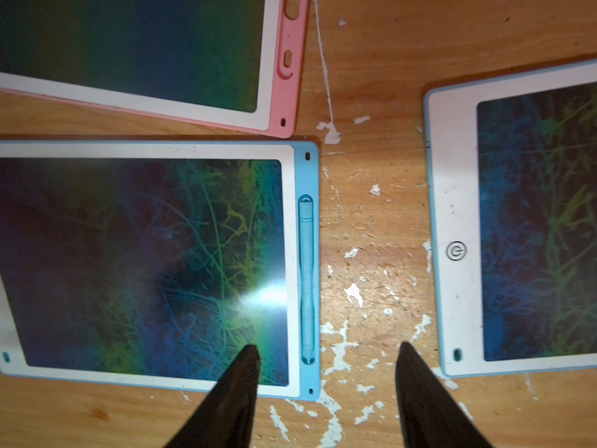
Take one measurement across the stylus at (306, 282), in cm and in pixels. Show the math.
Real size ≈ 12.2 cm
Edges: (305, 194), (307, 364)
Size in the image = sqrt((307 - 305)^2 + (364 - 194)^2) = 170 px
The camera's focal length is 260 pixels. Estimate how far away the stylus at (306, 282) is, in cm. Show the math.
Depth = focal length * real size / size in the image = 260 * 12.2 / 170 = 18.7 cm
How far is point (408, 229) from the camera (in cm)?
17.5
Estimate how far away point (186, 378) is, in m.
0.216
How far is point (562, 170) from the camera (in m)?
0.156
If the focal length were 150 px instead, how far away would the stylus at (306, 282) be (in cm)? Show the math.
Depth = focal length * real size / size in the image = 150 * 12.2 / 170 = 10.8 cm
